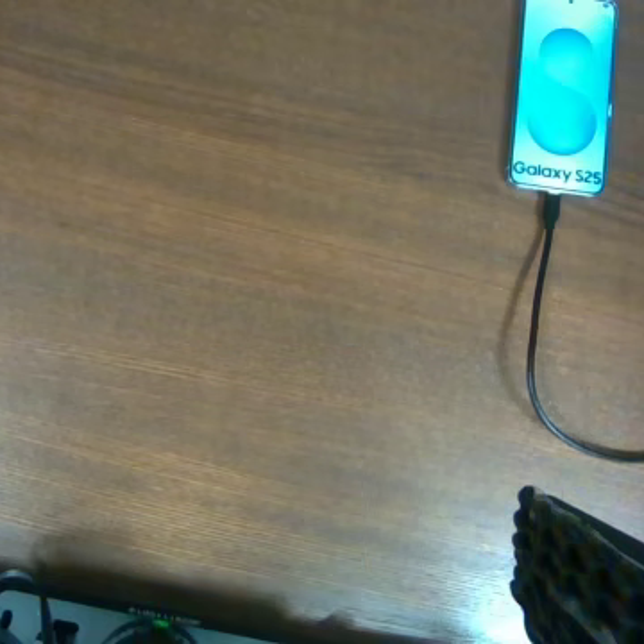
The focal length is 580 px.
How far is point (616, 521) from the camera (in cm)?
40.3
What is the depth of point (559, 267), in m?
0.41
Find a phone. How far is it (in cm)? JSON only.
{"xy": [562, 113], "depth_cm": 41.1}
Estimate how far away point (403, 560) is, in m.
0.39
